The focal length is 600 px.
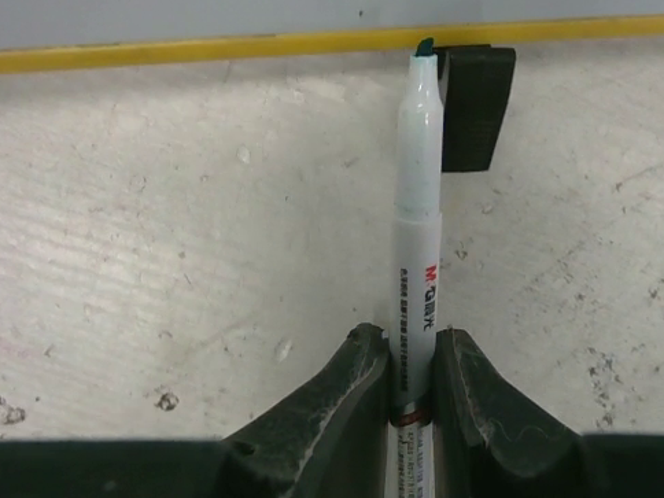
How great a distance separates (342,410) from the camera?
87 mm

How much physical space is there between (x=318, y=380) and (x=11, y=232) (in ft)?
0.302

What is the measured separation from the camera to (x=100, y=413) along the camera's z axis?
16.0 cm

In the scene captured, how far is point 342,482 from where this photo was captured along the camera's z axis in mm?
62

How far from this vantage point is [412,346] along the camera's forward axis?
122 mm

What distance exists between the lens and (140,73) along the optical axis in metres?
0.145

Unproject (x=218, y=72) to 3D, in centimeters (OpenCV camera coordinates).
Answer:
(-2.6, -4.1, 14.5)

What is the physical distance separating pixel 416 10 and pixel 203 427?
117mm

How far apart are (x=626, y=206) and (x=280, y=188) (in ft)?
0.298

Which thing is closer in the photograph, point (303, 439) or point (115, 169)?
point (303, 439)

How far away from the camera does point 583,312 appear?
155 millimetres

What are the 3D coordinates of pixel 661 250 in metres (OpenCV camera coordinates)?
(0.091, 0.000, 0.152)

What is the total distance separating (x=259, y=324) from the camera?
156 mm

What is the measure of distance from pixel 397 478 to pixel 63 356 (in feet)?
0.289

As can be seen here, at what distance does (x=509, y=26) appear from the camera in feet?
0.458

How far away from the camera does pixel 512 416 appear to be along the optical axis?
0.081m

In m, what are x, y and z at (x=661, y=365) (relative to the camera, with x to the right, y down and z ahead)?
(0.095, 0.034, 0.158)

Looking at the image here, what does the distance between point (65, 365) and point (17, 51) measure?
0.074 metres

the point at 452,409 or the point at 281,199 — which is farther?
the point at 281,199

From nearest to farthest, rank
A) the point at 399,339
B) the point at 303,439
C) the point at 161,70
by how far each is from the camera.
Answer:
1. the point at 303,439
2. the point at 399,339
3. the point at 161,70

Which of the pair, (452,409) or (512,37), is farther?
(512,37)

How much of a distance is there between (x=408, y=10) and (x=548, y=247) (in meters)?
0.069

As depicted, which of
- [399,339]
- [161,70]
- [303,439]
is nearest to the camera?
[303,439]
